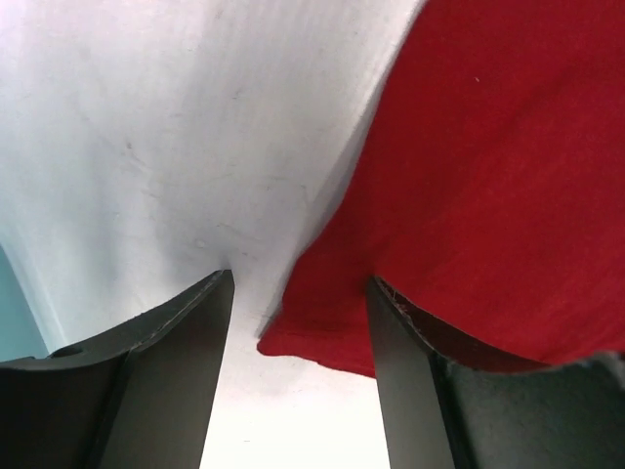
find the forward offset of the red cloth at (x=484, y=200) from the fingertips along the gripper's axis roughly 1.8 centimetres
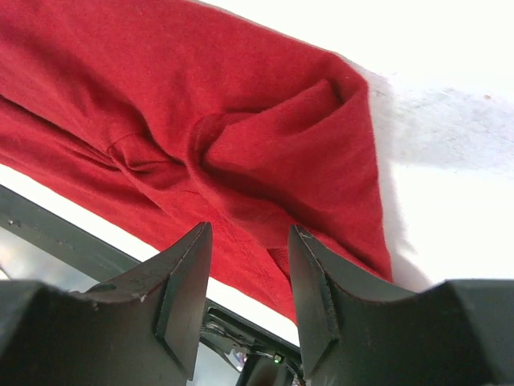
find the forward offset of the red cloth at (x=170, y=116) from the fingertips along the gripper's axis roughly 7.2 centimetres
